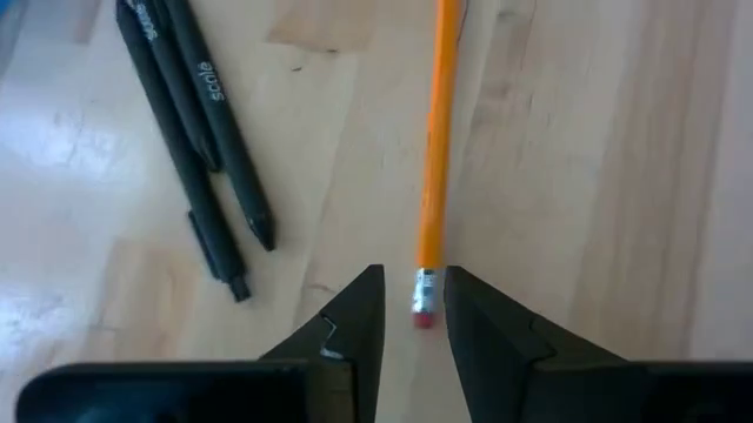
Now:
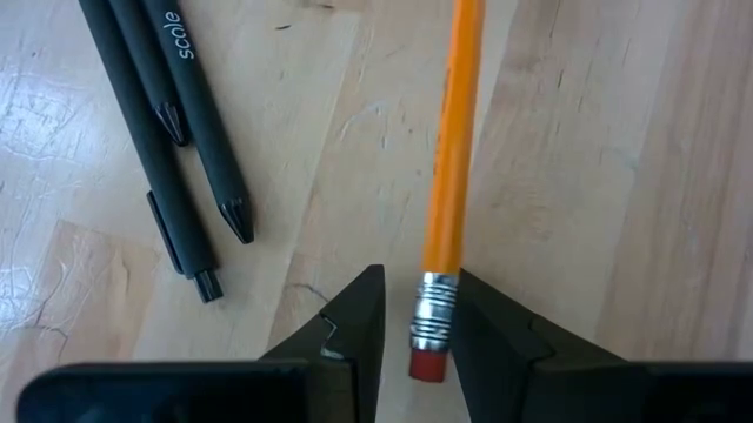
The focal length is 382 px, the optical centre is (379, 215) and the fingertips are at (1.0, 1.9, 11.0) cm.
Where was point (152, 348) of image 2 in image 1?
[193, 343]
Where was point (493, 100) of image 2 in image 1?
[473, 123]
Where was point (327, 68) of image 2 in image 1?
[334, 102]
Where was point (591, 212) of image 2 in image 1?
[561, 214]
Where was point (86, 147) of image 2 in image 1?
[137, 176]
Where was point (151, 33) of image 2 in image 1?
[188, 80]
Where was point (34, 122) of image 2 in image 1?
[95, 158]
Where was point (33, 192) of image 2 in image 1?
[94, 215]
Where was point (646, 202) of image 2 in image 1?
[609, 204]
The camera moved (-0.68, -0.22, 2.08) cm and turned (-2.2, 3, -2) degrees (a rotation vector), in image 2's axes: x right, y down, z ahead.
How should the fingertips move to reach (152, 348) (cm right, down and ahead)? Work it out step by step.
In image 1: (193, 343)
Lens distortion: small
Without the rotation = (193, 343) rotated by (2.2, -3, 2) degrees = (166, 323)
Shift in y = 323 - 348 = -25 px
Pixels from centre = 323 - 215 = 108 px
Depth = (focal length · move down - pixels from centre · move ahead) / shift = (382 · (-0.22) - 108 · 2.08) / (-25) = (-84.04 - 224.64) / (-25) = -308.68 / (-25) = 12.3 cm
Right of the camera ≈ -7.4 cm
Down from the camera ≈ 4.4 cm
From the fingertips = (right, down, depth) - fingertips = (-7.4, 4.4, 12.3) - (1.0, 1.9, 11.0) = (-8.4, 2.5, 1.3) cm
Would the fingertips close on that exact spot? no
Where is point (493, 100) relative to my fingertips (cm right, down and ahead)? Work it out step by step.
In image 1: (473, 123)
Lens distortion: small
Without the rotation = (473, 123) rotated by (2.2, -3, 2) degrees = (456, 112)
Shift in x = 456 - 493 = -37 px
Pixels from centre = 456 - 379 = 77 px
Depth = (focal length · move right - pixels from centre · move ahead) / shift = (382 · (-0.68) - 77 · 2.08) / (-37) = (-259.76 - 160.16) / (-37) = -419.92 / (-37) = 11.3 cm
Right of the camera = (x - centre x) · depth / focal length = (493 - 379) · 11.3 / 382 = 3.4 cm
Down from the camera = (y - centre y) · depth / focal length = (100 - 215) · 11.3 / 382 = -3.4 cm
From the fingertips = (right, down, depth) - fingertips = (3.4, -3.4, 11.3) - (1.0, 1.9, 11.0) = (2.4, -5.3, 0.3) cm
Would the fingertips close on that exact spot? no
